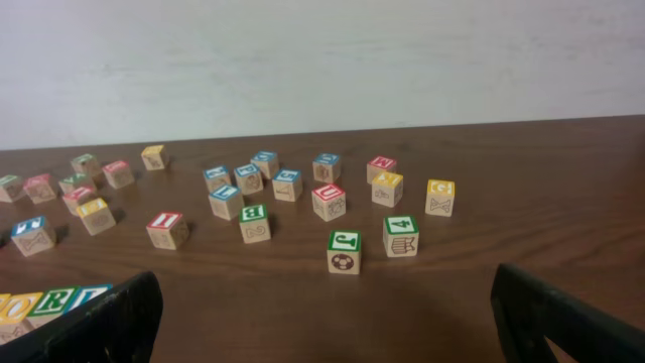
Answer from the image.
width of the red-faced cube at (168, 233) in scene ... 4.0 centimetres.
camera depth of the yellow-faced cube at (439, 200) ... 37.7 centimetres.
object width the yellow-faced cube at (439, 200) ... 3.0 centimetres.
